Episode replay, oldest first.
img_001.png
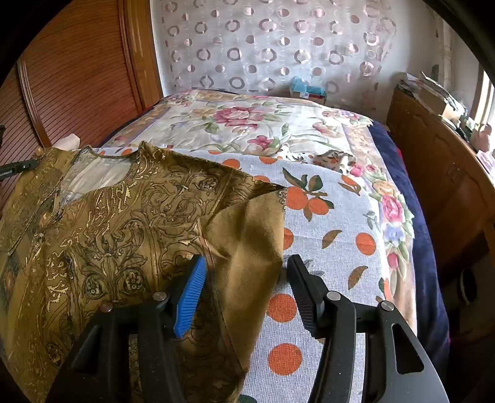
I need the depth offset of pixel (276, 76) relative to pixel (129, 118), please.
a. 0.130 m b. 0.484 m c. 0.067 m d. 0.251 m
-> b
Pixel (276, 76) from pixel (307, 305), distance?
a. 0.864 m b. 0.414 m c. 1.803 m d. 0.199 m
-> c
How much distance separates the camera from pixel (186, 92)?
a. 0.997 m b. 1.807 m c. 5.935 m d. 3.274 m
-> a
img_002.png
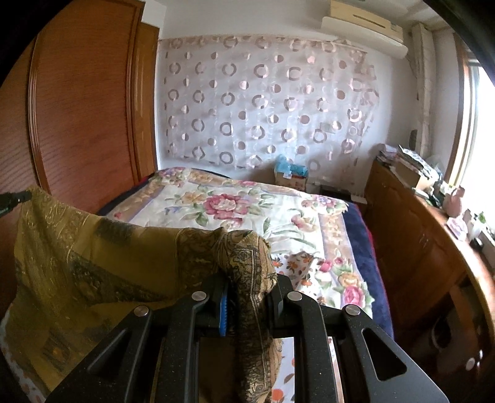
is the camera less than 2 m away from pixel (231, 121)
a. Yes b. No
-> a
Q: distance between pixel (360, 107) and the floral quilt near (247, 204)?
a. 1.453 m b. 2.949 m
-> a
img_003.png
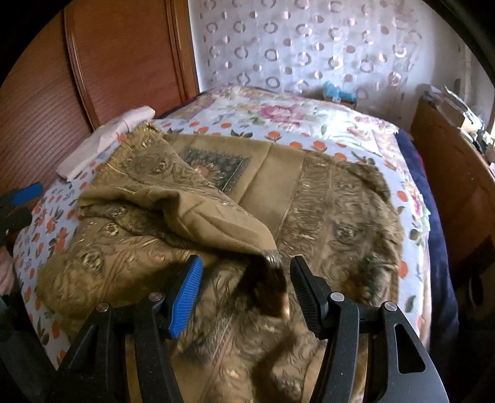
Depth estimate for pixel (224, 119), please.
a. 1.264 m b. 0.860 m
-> b
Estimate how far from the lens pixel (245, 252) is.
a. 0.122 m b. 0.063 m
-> a
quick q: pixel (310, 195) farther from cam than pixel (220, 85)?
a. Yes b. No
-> b
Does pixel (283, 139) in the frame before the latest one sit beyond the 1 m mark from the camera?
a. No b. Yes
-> b
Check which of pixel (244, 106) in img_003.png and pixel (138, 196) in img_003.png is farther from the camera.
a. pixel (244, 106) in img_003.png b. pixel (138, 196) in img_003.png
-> a
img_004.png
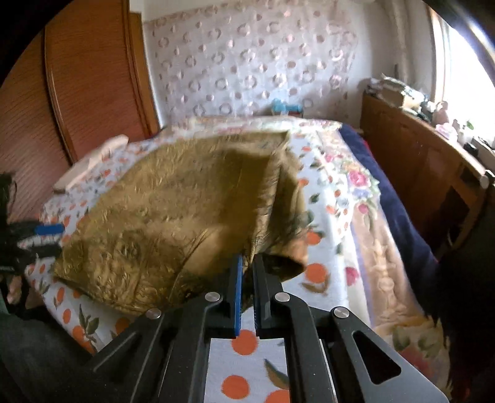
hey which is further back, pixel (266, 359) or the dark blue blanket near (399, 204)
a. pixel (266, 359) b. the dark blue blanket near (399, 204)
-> b
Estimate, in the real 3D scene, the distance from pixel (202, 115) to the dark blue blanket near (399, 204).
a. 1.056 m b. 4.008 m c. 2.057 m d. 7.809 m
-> c
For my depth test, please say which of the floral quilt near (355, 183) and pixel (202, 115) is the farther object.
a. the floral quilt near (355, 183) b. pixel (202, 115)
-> b
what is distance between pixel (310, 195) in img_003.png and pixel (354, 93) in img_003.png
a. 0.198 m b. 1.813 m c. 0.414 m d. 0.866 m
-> b
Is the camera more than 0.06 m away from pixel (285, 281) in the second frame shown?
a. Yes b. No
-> a
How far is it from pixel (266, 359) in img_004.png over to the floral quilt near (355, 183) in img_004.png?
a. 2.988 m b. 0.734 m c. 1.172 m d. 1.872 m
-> b
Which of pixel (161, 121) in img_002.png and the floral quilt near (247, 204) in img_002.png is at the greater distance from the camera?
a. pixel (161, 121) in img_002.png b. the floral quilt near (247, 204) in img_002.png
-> a
